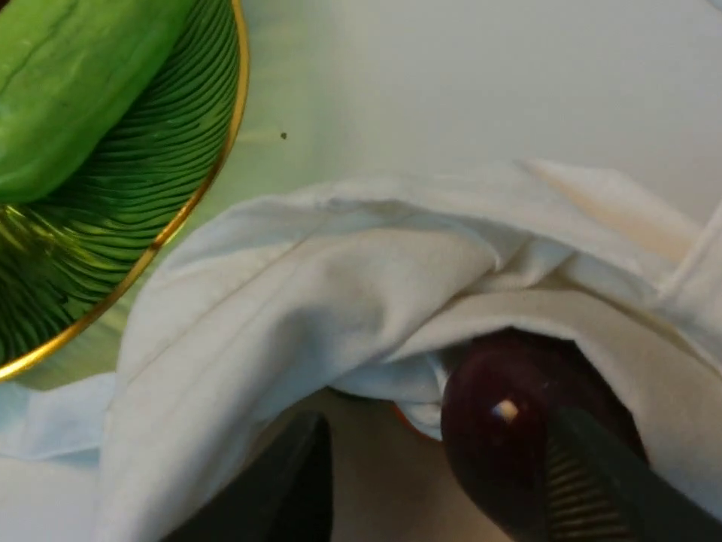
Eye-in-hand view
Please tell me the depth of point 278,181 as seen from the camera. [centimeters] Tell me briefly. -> That's 23.9 cm.
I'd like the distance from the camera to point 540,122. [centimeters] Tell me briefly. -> It's 24.1 cm away.
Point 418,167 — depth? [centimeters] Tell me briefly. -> It's 24.2 cm away.
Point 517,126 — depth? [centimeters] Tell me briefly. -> 24.1 cm or so.
